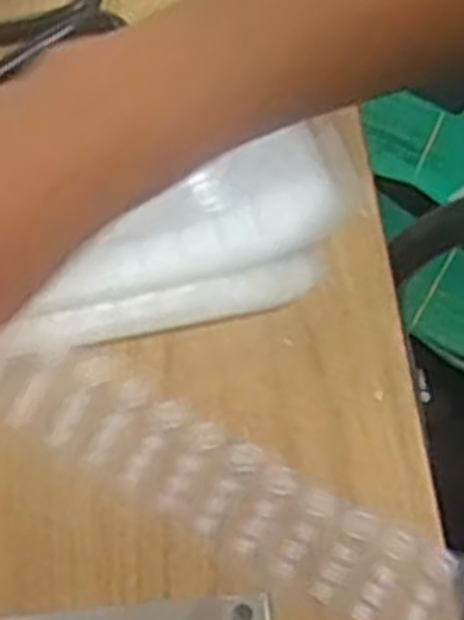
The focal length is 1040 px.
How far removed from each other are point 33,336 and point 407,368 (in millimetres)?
145

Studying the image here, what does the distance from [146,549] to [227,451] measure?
0.047 m

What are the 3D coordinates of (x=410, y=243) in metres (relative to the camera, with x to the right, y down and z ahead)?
(0.094, -0.035, 0.546)

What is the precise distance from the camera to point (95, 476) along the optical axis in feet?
1.264

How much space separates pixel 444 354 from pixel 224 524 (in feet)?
2.165

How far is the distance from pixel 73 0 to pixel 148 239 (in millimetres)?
149

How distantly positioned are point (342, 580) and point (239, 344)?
0.332ft

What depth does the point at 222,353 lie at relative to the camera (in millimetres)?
409

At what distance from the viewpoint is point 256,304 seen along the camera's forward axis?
41.5cm

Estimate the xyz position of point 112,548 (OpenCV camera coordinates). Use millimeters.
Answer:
(-43, 87, 373)

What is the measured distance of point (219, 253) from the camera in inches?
16.33

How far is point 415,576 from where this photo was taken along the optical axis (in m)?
0.360

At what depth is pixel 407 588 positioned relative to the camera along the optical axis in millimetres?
359

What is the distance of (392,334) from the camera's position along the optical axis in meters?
0.408

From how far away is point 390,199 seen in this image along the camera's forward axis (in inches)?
39.86

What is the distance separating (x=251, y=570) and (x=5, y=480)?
0.099m

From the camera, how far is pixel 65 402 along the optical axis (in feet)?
1.295

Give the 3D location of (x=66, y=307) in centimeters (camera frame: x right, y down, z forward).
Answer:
(-6.4, -0.1, 40.6)
